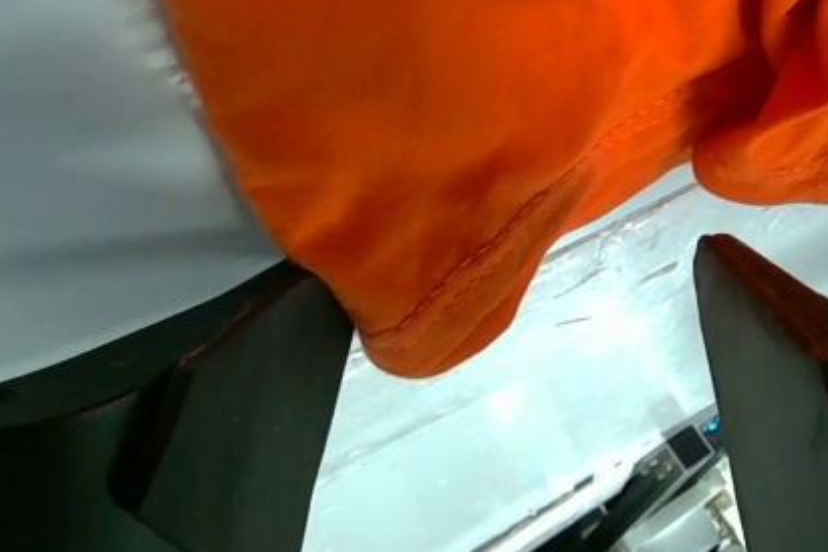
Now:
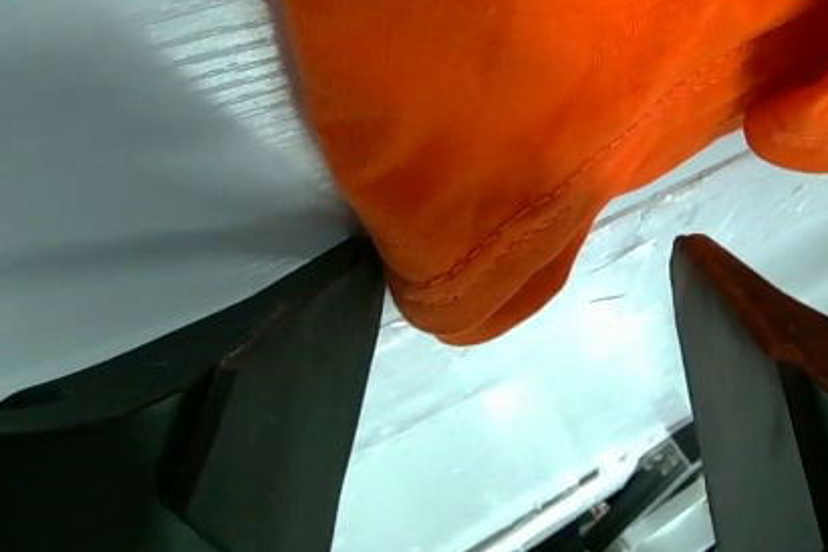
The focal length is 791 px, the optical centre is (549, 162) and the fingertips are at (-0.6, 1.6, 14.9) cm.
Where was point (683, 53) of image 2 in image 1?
[616, 100]
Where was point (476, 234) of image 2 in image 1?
[421, 287]
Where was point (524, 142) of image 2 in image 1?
[459, 194]
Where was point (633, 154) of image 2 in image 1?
[575, 195]
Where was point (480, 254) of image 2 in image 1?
[427, 307]
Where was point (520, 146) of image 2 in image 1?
[455, 198]
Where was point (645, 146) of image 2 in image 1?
[588, 186]
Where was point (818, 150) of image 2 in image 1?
[761, 184]
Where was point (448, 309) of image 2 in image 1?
[397, 356]
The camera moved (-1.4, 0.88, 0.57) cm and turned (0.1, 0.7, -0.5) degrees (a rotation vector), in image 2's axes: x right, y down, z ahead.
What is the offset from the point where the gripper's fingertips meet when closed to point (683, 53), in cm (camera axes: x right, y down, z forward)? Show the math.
Match in image 1: (616, 100)
Lens distortion: small
Without the rotation = (616, 100) rotated by (-0.1, -0.7, 0.5) degrees = (607, 102)
Shift in x = 607 - 683 = -76 px
Pixels from centre = 607 - 549 = 58 px
Depth = (focal length · move right - pixels from centre · move ahead) / shift = (791 · (-1.4) - 58 · 0.57) / (-76) = (-1107.4 - 33.06) / (-76) = -1140.46 / (-76) = 15.0 cm
Right of the camera = (x - centre x) · depth / focal length = (683 - 549) · 15.0 / 791 = 2.5 cm
Down from the camera = (y - centre y) · depth / focal length = (53 - 162) · 15.0 / 791 = -2.1 cm
Offset = (right, down, depth) - fingertips = (2.5, -2.1, 15.0) - (-0.6, 1.6, 14.9) = (3.1, -3.7, 0.1) cm
Between the fingers? no
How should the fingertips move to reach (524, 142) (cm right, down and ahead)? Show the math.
Match in image 1: (459, 194)
Lens distortion: small
Without the rotation = (459, 194) rotated by (-0.1, -0.7, 0.5) degrees = (449, 195)
Shift in x = 449 - 524 = -75 px
Pixels from centre = 449 - 549 = -100 px
Depth = (focal length · move right - pixels from centre · move ahead) / shift = (791 · (-1.4) - (-100) · 0.57) / (-75) = (-1107.4 - (-57)) / (-75) = -1050.4 / (-75) = 14.0 cm
Right of the camera = (x - centre x) · depth / focal length = (524 - 549) · 14.0 / 791 = -0.4 cm
Down from the camera = (y - centre y) · depth / focal length = (142 - 162) · 14.0 / 791 = -0.4 cm
Offset = (right, down, depth) - fingertips = (-0.4, -0.4, 14.0) - (-0.6, 1.6, 14.9) = (0.2, -2.0, -0.9) cm
Between the fingers? no
